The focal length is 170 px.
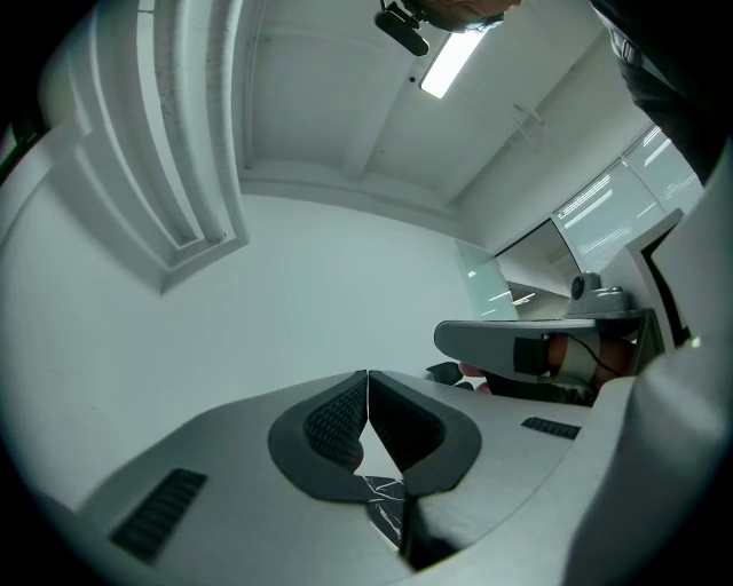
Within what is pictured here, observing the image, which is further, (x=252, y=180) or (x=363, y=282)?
(x=252, y=180)

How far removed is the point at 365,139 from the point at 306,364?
225.3 centimetres

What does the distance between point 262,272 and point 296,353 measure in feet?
1.854

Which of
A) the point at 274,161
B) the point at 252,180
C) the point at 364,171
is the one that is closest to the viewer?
the point at 252,180

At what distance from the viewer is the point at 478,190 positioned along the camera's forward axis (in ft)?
7.150

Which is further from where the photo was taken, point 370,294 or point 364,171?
point 364,171

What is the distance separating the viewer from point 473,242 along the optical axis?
238.6cm

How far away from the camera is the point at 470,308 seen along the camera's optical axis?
1547 mm

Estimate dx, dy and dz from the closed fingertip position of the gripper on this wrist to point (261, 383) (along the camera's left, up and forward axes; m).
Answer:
(0.573, -0.455, 0.662)

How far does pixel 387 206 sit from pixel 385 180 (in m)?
0.534

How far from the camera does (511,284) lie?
2.404 m

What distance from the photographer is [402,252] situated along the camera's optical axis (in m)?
1.538

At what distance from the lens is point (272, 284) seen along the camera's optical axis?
3.367ft

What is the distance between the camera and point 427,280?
149.0cm

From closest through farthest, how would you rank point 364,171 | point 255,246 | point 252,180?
point 255,246 < point 252,180 < point 364,171

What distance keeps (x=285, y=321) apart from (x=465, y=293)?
5.333 feet

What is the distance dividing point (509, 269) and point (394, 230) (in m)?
2.266

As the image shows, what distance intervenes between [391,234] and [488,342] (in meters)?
1.621

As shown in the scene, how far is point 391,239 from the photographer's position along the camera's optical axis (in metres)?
1.558

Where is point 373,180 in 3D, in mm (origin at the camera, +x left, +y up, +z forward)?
(-90, 1505, 2140)

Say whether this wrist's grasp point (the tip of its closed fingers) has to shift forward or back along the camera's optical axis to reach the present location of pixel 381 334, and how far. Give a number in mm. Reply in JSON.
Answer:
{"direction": "forward", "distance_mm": 1024}

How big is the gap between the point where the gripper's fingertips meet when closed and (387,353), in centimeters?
105.5

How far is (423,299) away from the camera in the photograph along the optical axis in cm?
138.7

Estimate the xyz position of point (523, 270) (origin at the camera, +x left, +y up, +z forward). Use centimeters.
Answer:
(-303.1, 36.4, 265.6)

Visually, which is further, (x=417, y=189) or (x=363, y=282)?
(x=417, y=189)

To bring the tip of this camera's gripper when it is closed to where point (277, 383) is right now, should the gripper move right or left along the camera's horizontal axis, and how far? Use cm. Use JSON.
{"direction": "left", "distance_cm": 49.1}

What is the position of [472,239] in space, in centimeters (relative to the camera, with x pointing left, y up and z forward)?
(-164.2, 77.9, 240.2)
